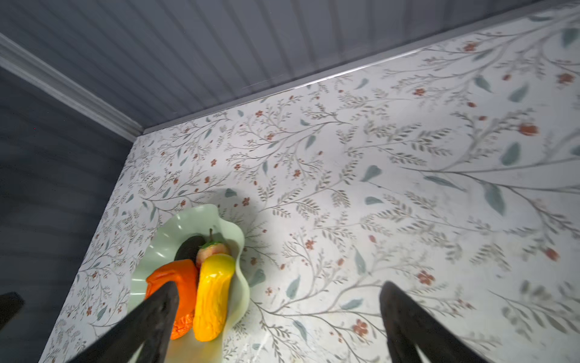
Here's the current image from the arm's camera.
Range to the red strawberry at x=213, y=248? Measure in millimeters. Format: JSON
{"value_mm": 312}

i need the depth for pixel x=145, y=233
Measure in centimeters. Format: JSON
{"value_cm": 47.3}

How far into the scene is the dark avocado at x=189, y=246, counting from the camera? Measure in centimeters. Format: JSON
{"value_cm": 33.5}

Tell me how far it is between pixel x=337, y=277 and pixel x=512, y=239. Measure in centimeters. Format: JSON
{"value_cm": 18.4}

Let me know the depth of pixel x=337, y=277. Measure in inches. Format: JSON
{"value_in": 10.4}

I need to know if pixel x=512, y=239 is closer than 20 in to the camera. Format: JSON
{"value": true}

